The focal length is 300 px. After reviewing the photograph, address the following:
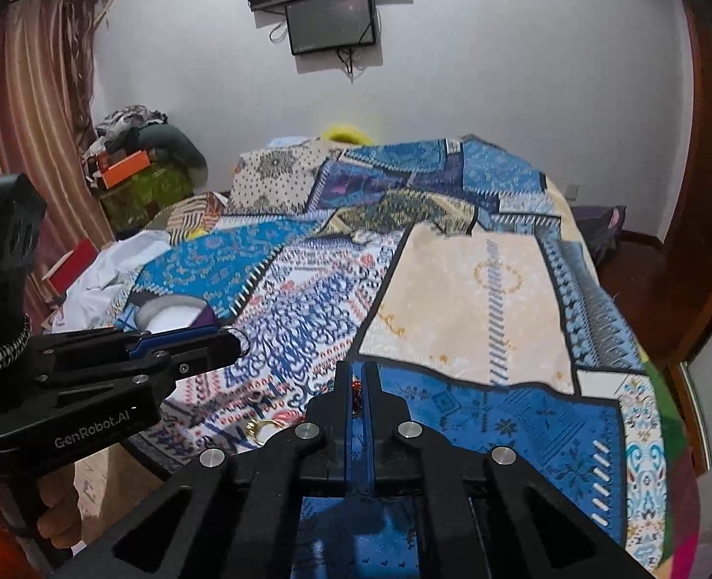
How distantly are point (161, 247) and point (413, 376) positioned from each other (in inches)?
39.30

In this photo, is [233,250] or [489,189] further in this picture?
[489,189]

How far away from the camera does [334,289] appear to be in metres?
0.257

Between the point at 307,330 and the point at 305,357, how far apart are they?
0.024 m

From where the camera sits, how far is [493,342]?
219 mm

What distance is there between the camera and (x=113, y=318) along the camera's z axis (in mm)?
354

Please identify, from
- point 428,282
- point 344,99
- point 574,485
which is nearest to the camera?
point 574,485

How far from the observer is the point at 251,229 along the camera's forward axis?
1.570 ft

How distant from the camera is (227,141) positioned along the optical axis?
1480 millimetres

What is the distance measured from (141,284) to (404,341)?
39.3 centimetres

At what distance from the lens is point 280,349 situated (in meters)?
0.214

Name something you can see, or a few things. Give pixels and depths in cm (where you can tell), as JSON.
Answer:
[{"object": "red thread bracelet", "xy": [356, 393]}, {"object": "cloth", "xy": [466, 306], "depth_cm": 25.6}, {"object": "gold ring", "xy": [259, 425]}, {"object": "purple heart box", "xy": [174, 315], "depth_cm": 28.5}]

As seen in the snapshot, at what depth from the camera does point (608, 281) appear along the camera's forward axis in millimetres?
1111

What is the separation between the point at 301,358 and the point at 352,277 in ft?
0.307

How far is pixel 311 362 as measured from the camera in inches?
8.07

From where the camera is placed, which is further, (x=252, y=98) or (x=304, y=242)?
(x=252, y=98)

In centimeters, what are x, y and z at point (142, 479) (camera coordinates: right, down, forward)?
(-12.7, 11.3, 11.9)

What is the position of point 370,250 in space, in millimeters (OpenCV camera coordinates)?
(14, -39, 301)
